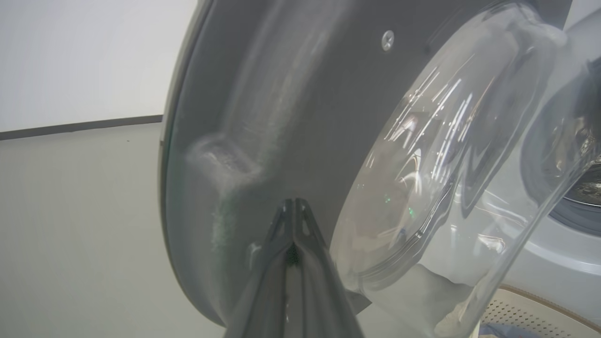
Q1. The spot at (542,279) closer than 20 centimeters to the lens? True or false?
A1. False.

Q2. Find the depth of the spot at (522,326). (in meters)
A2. 0.49 meters.

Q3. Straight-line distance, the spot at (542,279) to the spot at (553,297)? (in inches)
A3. 2 inches.

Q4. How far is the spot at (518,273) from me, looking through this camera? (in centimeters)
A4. 49 centimeters.

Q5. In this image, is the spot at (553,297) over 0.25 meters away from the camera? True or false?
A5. True.

